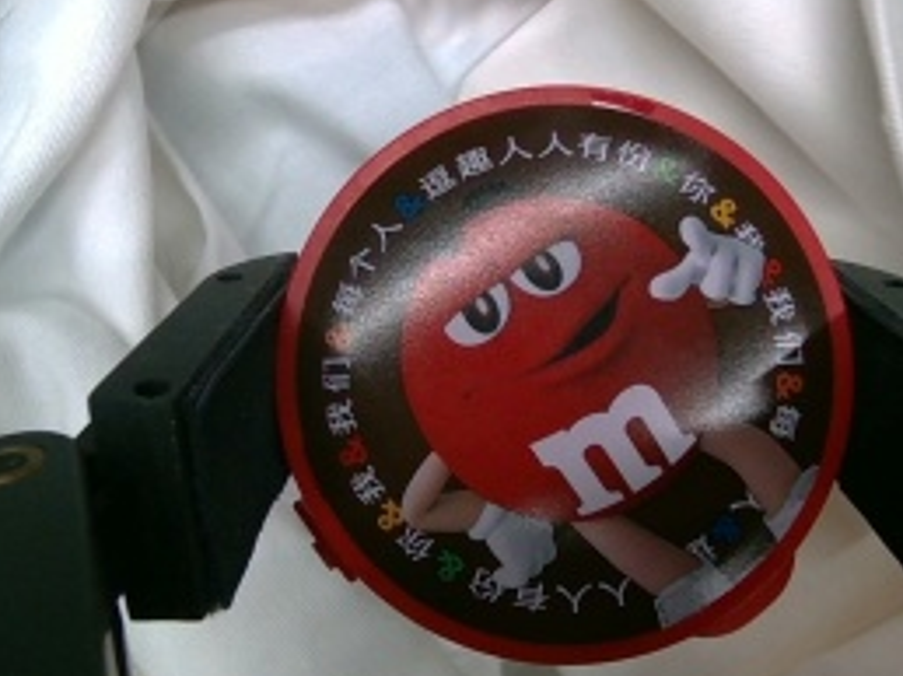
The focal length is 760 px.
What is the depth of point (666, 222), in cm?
8.8
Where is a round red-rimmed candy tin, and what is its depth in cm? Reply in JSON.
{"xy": [568, 373], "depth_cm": 8.7}
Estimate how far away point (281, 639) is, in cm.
13.6
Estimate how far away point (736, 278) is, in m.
0.088
